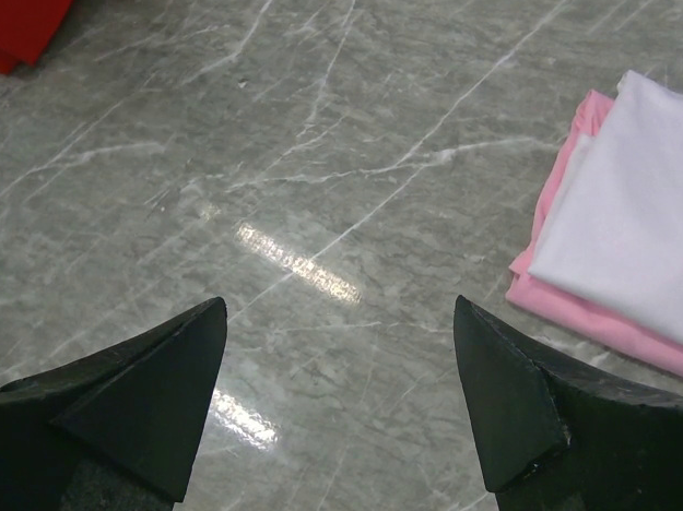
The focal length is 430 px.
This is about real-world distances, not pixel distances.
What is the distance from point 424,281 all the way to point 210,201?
8.78 inches

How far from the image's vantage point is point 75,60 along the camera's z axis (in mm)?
518

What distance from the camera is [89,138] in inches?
18.84

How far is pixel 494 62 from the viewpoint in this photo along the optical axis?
1.386 feet

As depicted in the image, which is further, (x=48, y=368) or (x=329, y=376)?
(x=48, y=368)

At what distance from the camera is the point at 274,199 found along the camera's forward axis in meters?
0.417

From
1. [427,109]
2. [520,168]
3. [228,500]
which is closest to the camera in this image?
[228,500]

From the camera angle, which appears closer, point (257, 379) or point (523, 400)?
point (523, 400)

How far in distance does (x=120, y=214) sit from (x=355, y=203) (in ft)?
0.793

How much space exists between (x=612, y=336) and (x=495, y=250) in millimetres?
109

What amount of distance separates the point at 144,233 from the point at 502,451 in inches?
16.18

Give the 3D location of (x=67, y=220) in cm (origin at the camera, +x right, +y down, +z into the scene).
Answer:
(-28.5, -3.7, 45.1)

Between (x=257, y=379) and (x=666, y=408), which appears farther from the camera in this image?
(x=257, y=379)

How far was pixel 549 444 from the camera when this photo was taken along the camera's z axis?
7.4cm

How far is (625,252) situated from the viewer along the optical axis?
300mm

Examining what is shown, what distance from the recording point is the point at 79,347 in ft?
1.330

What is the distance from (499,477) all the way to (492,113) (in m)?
0.375

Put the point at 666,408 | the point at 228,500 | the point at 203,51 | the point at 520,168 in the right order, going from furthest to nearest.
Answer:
the point at 203,51 > the point at 520,168 > the point at 228,500 > the point at 666,408

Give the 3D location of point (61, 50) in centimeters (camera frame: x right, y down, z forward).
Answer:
(-34.0, -25.0, 52.7)

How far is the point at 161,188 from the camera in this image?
0.443 m

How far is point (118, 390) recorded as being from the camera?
3.28 inches

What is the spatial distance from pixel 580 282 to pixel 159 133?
42.9 cm

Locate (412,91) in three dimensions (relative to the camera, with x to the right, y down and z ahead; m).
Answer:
(0.071, -0.165, 0.428)
